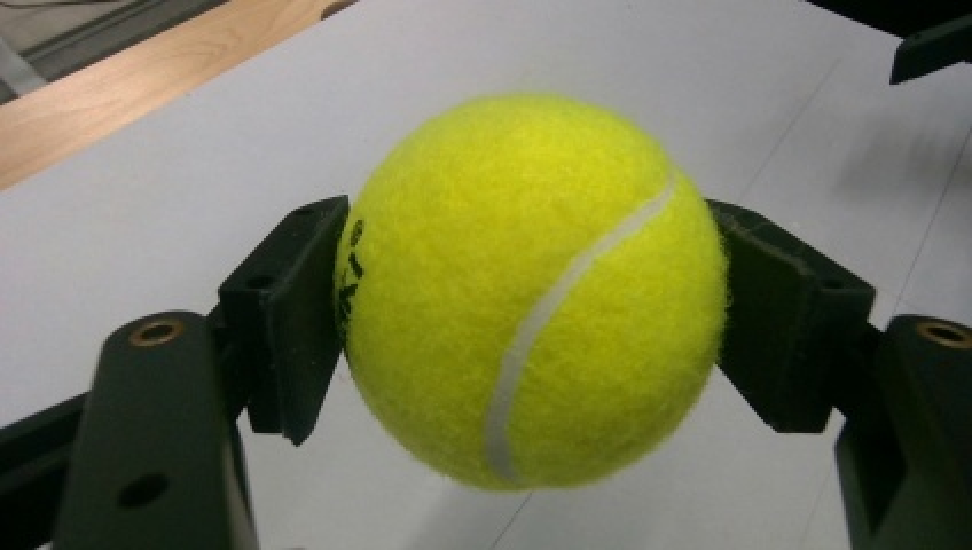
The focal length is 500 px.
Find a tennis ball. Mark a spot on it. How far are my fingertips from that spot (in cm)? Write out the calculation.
Where the fingertips would meet: pixel (508, 253), depth ≈ 10.8 cm
Tennis ball: pixel (530, 269), depth ≈ 5.4 cm
Forward = object depth − fingertip depth = 5.4 − 10.8 = -5.4 cm
Right of the fingertips ≈ 0.0 cm
Down from the fingertips ≈ 0.4 cm
Total distance = √(forward² + right² + down²) = √((-5.4)² + 0.0² + 0.4²) = 5.4 cm
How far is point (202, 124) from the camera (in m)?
0.29
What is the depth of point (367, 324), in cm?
6.3
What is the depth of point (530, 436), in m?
0.06
